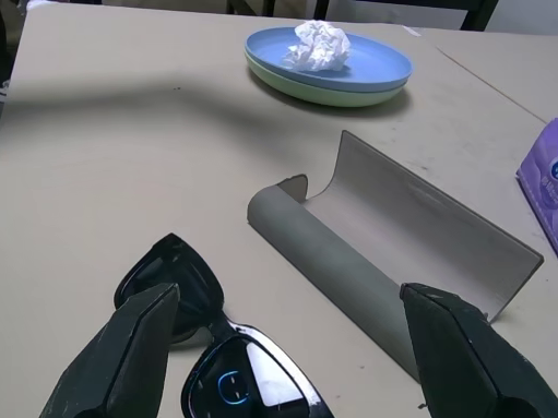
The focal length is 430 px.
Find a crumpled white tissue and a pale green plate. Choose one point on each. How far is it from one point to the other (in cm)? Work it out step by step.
Crumpled white tissue: at (319, 43), depth ~ 45.7 cm
Pale green plate: at (333, 94), depth ~ 42.5 cm
Offset in the image plane ~ 6.8 cm
Depth offset = 45.7 - 42.5 = 3.2 cm
Straight-line distance = sqrt(offset in the image plane**2 + depth offset**2) = sqrt(6.8**2 + 3.2**2) = 7.5 cm
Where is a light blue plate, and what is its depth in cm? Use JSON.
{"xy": [366, 52], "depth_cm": 53.5}
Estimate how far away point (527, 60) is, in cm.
69.1
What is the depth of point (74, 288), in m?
0.230
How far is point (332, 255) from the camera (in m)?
0.251
